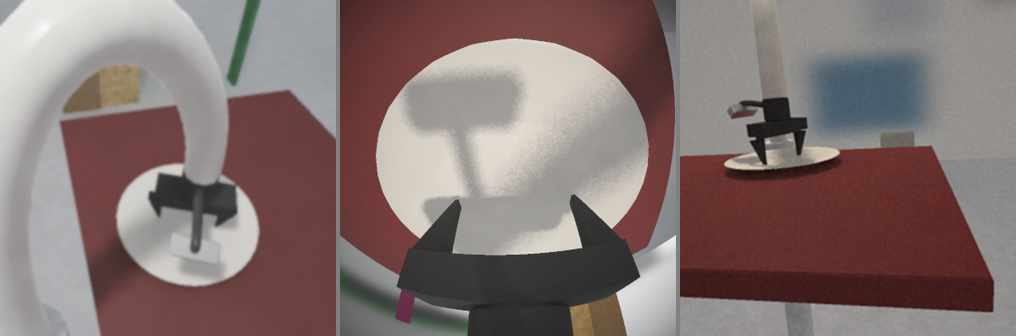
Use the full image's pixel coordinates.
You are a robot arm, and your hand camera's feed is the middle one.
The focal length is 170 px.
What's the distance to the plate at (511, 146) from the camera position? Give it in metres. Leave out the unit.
0.124

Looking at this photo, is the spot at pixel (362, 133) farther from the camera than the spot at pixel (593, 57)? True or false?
True.

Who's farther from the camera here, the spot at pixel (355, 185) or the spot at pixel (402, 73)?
spot at pixel (355, 185)

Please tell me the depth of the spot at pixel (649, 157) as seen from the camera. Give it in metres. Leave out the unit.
0.135

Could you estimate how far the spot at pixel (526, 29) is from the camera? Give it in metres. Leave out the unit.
0.080

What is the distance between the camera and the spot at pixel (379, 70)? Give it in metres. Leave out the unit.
0.087

